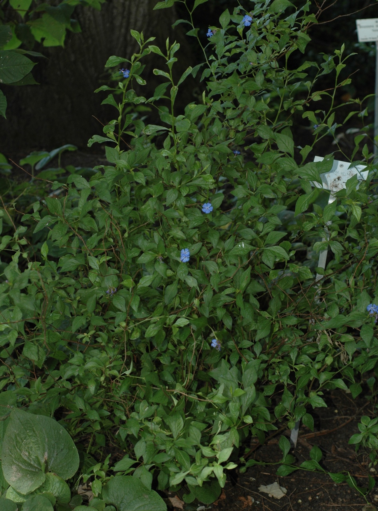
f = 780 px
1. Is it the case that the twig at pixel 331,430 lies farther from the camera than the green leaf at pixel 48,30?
no
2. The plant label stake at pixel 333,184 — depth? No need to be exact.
1.30 m
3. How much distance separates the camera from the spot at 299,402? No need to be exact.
1.18 m
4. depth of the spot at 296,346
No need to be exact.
1.17 m
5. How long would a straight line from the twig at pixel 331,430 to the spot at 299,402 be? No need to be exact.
0.23 m
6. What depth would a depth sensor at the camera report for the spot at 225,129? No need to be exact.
1.18 m
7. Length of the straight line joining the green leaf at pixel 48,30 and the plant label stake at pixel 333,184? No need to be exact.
0.71 m
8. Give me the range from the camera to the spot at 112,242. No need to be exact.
1.15 m
